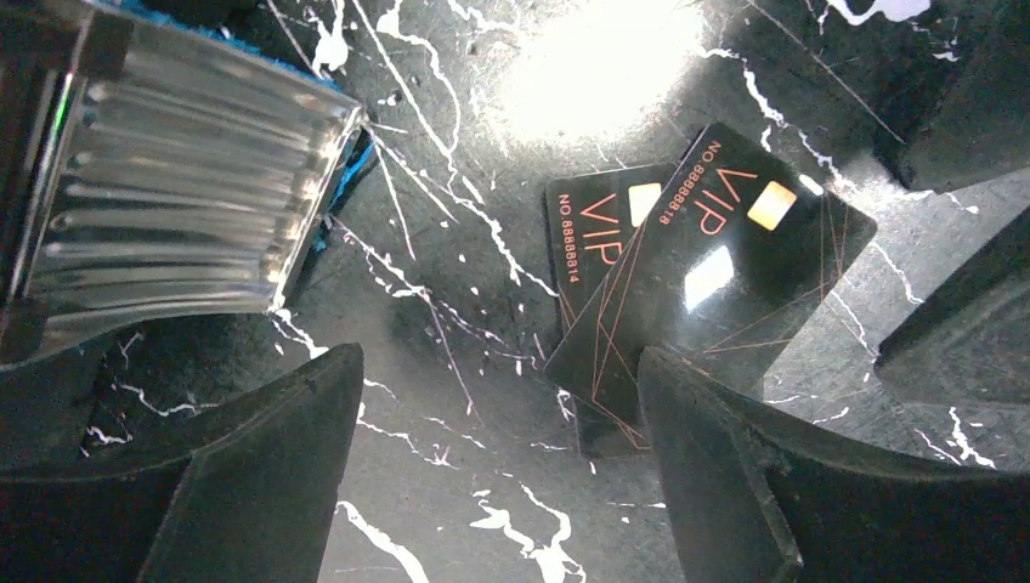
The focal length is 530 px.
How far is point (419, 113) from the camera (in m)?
0.150
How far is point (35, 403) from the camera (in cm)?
14.3
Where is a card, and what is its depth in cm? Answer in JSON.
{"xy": [748, 239], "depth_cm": 14.3}
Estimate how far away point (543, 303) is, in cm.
15.9
